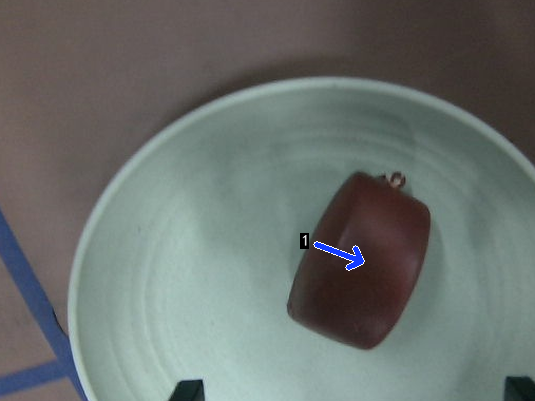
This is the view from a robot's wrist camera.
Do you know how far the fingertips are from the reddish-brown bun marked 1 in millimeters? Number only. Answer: 42
